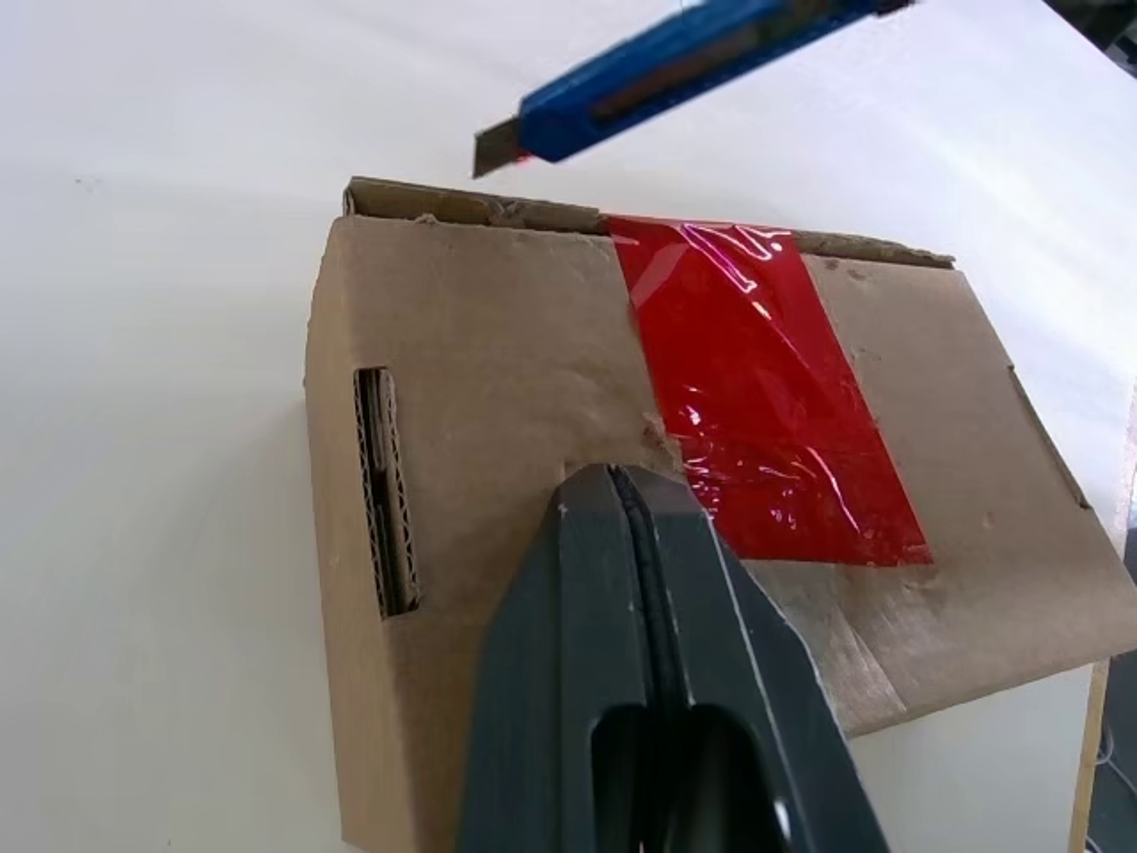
The length of the red tape is what?
[1] 109 mm [2] 68 mm
2
Which object, the red tape or the blue cutter, has more distance to the camera?
[1] the red tape [2] the blue cutter
1
How much distance lies between the blue cutter at (716,39) and the box at (480,372), point to point?
[1] 22 mm [2] 36 mm [3] 57 mm
3
